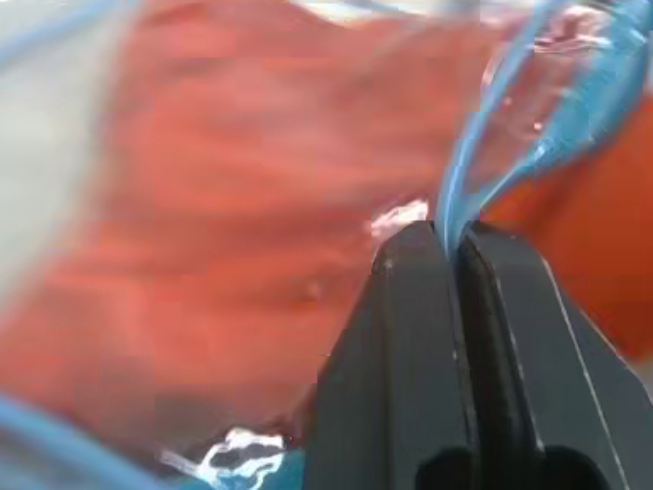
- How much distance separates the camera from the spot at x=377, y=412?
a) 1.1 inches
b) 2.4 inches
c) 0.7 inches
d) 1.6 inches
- b
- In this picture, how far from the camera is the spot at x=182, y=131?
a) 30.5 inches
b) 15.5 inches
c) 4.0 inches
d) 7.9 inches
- d
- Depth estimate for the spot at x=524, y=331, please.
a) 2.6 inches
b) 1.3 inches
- a
